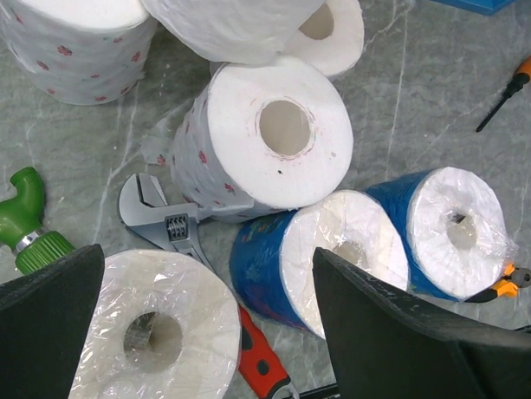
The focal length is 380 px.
Operator: Is it a move to the right to line the TCP up with the plastic-wrapped roll located at <440, 203>?
Robot: Yes.
Operator: Please estimate how far the plastic-wrapped roll located at <440, 203> lies ahead of the gripper tips along its pointing axis. (Unit: m)
Robot: 0.118
Operator: Forward gap along the tool axis between gripper tips and the pink-dotted roll located at <78, 42>? (Unit: m)
Robot: 0.146
Operator: To center the gripper on the pink-dotted roll located at <78, 42>, go left or right?
Robot: left
